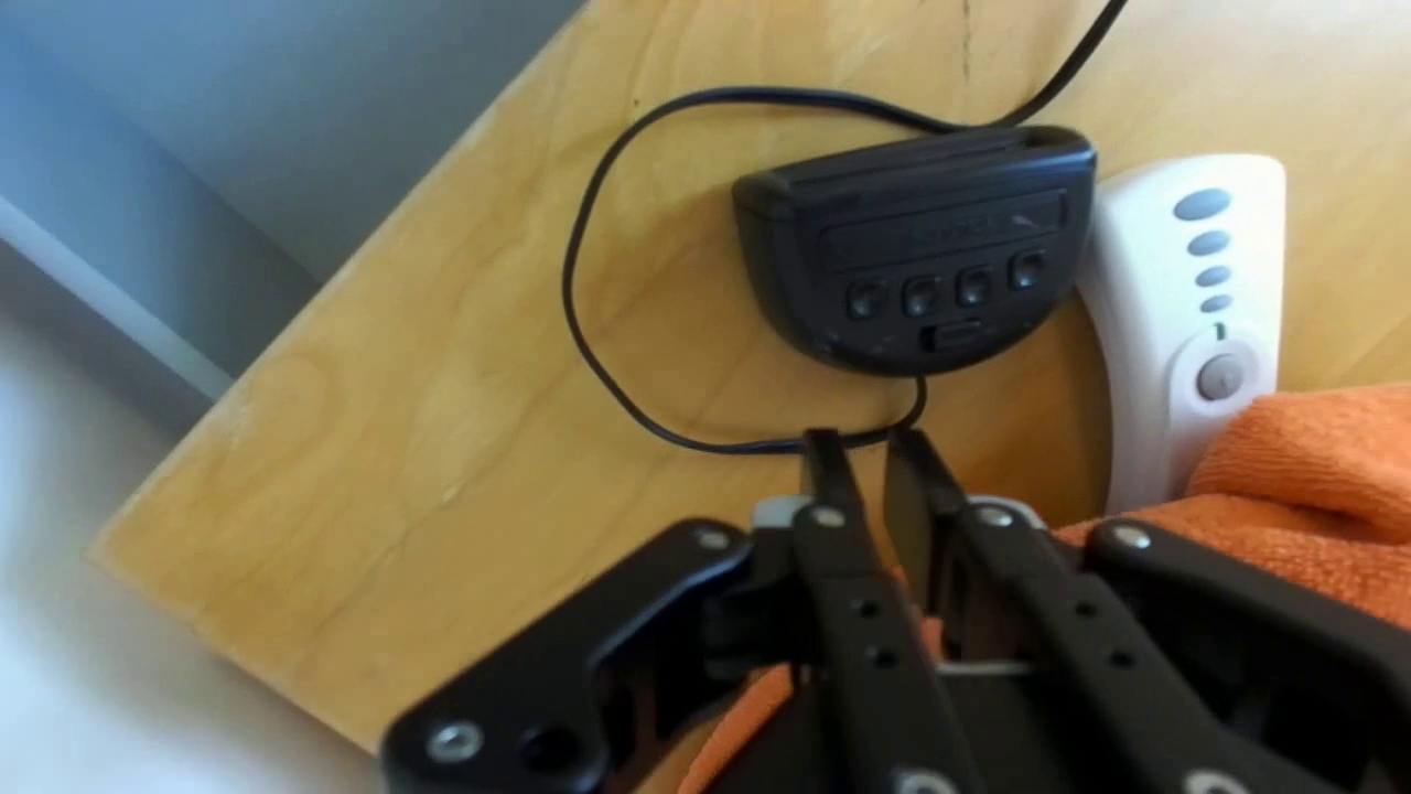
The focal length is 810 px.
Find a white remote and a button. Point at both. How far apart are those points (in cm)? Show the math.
White remote: at (1183, 268), depth ≈ 23.4 cm
Button: at (1203, 205), depth ≈ 23.2 cm
Difference across the image ≈ 1.8 cm
Depth difference = 23.4 - 23.2 = 0.2 cm
Distance = sqrt(difference across the image^2 + depth difference^2) = sqrt(1.8^2 + 0.2^2) = 1.8 cm
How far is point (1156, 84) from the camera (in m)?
0.25
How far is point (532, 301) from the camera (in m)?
0.25
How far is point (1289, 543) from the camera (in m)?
0.18
